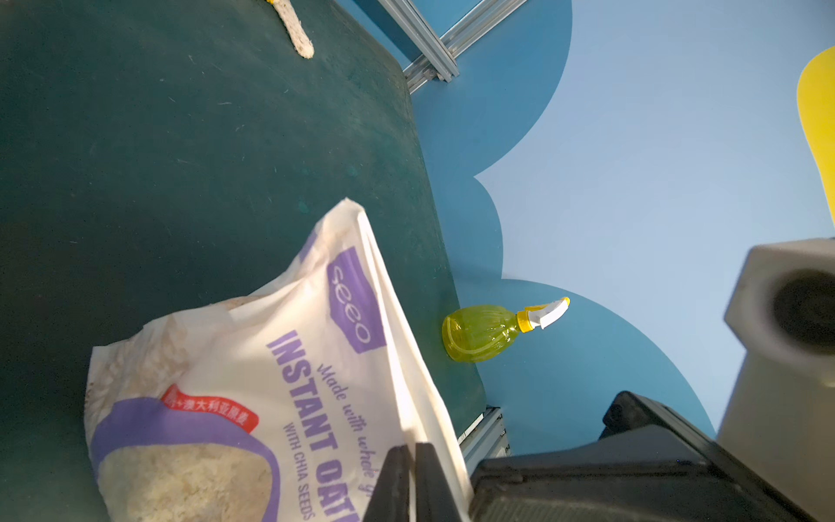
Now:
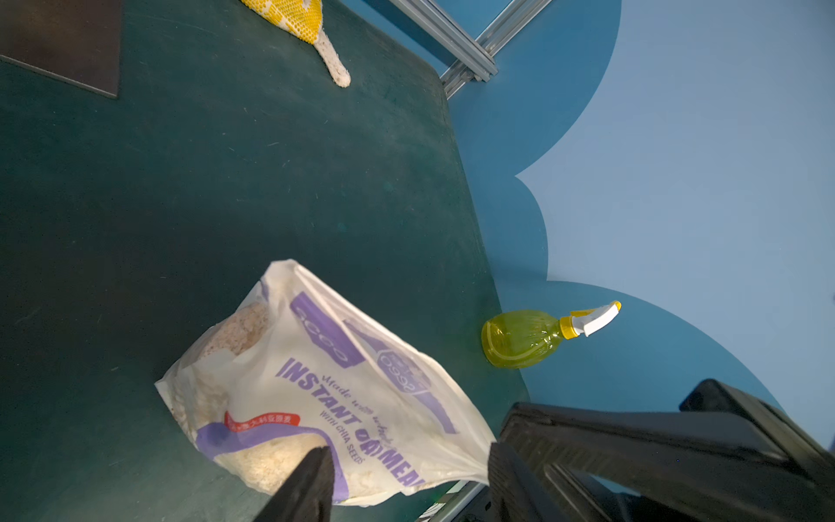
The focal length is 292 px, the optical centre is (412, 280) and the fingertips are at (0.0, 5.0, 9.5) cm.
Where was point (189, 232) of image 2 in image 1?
[113, 189]
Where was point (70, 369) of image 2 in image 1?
out of view
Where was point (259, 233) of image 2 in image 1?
[206, 202]
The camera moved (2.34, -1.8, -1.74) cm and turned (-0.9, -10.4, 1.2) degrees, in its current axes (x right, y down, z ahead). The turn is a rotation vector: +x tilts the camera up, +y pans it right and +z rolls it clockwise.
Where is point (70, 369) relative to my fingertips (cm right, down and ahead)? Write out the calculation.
Same point in image 1: out of view, so can't triangulate
Estimated depth ≈ 18.1 cm
Right of the camera ≈ -21.3 cm
Down from the camera ≈ 5.0 cm
From the fingertips = (right, down, depth) - fingertips = (-21.3, 5.0, 18.1) - (0.0, 5.0, 9.5) = (-21.3, 0.0, 8.6) cm
Would the fingertips close on that exact spot? no
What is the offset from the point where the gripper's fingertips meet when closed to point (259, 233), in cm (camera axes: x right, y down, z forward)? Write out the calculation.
Same point in image 1: (206, 202)
Lens distortion: small
With the camera's turn undone = (206, 202) rotated by (0.9, 10.4, -1.2) degrees = (275, 209)
Disparity in y = 209 - 233 = -24 px
Pixels from centre = 209 - 280 = -71 px
Depth = (focal length * move down - pixels from centre * move ahead) / disparity = (292 * (-1.8) - (-71) * (-1.74)) / (-24) = (-525.6 - 123.54) / (-24) = -649.14 / (-24) = 27.0 cm
Right of the camera ≈ -14.1 cm
Down from the camera ≈ -4.1 cm
From the fingertips = (right, down, depth) - fingertips = (-14.1, -4.1, 27.0) - (0.0, 5.0, 9.5) = (-14.1, -9.1, 17.5) cm
Would the fingertips close on that exact spot? no
